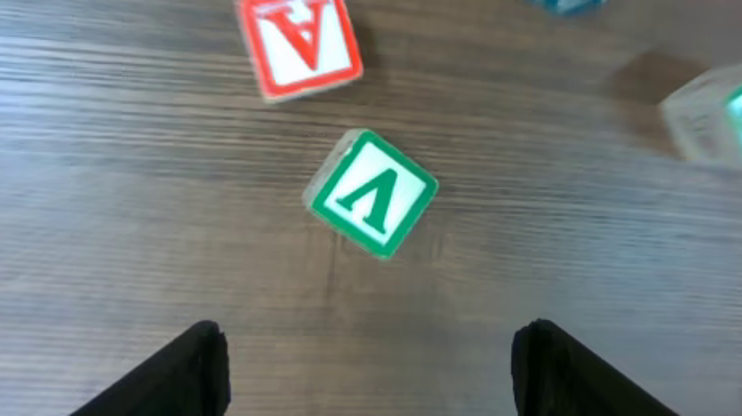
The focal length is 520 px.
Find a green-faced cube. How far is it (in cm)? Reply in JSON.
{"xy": [369, 194], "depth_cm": 15.7}
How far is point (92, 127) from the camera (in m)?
0.168
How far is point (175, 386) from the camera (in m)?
0.073
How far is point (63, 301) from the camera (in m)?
0.169
